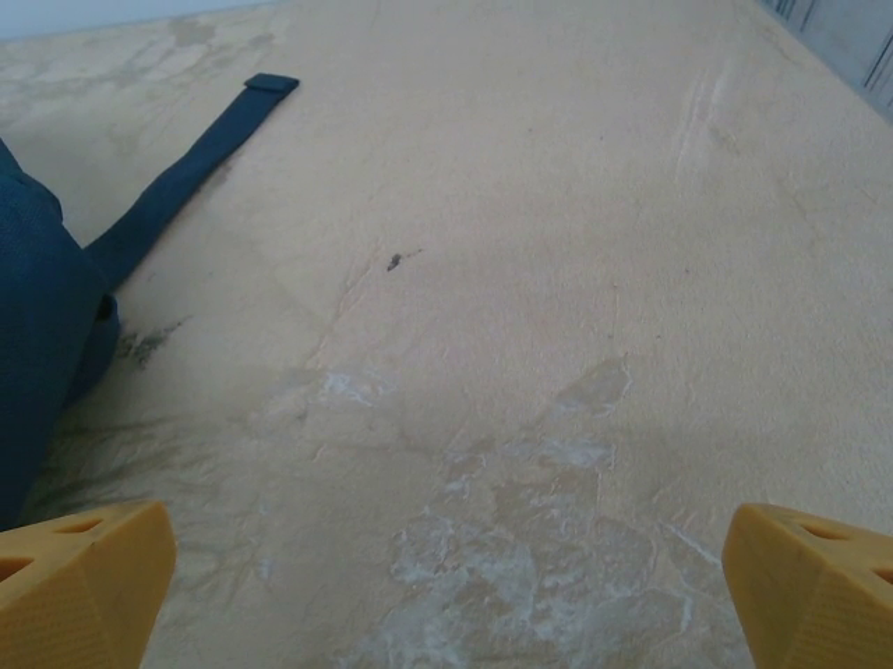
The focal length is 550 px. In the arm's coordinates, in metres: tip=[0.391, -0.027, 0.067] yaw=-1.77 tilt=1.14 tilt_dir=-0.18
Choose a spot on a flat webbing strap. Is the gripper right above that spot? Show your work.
Flat webbing strap: at (189, 167)
Going straight down, the gripper lands at: (461, 603)
Offset right in the image ≈ -0.123 m
Offset up in the image ≈ 0.184 m
Image right, in the arm's axes = (cos(yaw), sin(yaw)) = (cos(-1.77), sin(-1.77)) = (-0.198, -0.980)
Image up, in the arm's axes = (-sin(yaw), cos(yaw)) = (0.980, -0.198)
Move = offset right × image right + offset up × image up = -0.123 × (-0.198, -0.980) + 0.184 × (0.980, -0.198) = (0.205, 0.084) m
New position = tip + move = (0.391, -0.027) + (0.205, 0.084) = (0.596, 0.057) m
Distance to move = √(0.205² + 0.084²) = 0.222 m
Lined up (within 0.02 m)? 0.222 ≥ 0.02, so no
